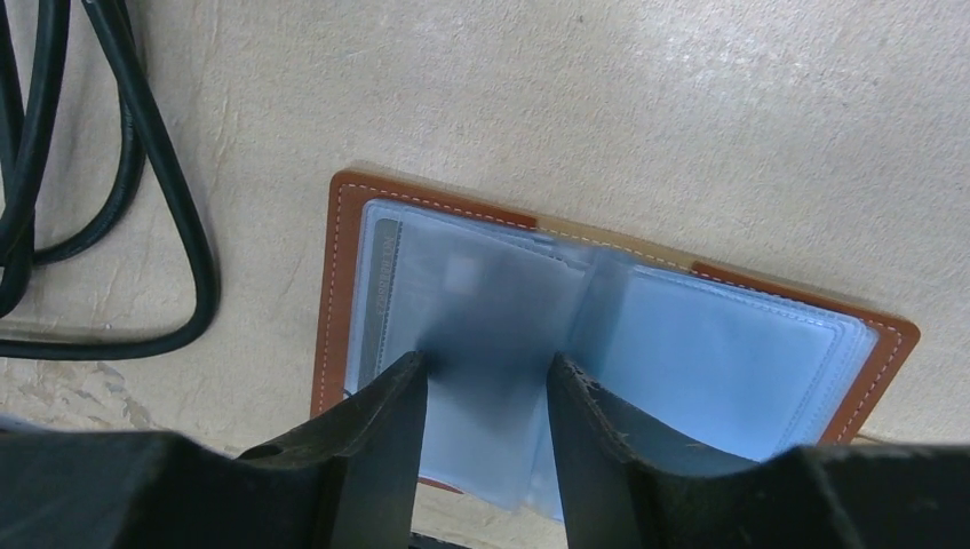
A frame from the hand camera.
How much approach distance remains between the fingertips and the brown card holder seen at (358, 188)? 1.3 inches.
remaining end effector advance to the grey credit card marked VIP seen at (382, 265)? 0.8 inches.
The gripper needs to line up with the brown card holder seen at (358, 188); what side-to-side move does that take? Left by 1.4 inches.
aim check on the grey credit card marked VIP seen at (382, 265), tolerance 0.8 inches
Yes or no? No.
